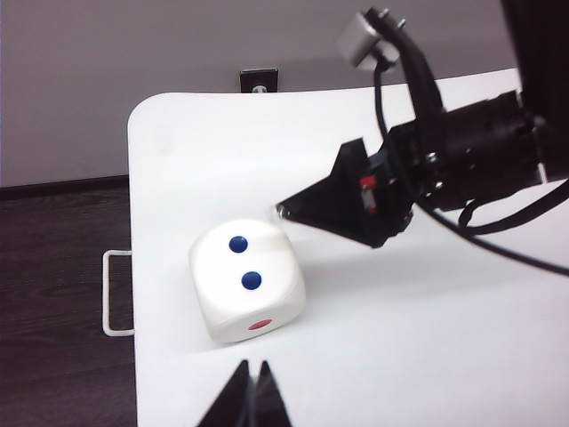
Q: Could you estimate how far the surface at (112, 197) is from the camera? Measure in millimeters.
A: 1159 millimeters
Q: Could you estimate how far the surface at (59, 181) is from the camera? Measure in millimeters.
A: 1108 millimeters
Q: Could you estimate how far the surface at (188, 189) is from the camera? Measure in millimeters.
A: 427 millimeters
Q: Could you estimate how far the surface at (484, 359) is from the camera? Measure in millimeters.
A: 365 millimeters
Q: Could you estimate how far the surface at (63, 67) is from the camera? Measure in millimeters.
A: 797 millimeters
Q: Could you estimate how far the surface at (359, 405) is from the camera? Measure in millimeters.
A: 339 millimeters
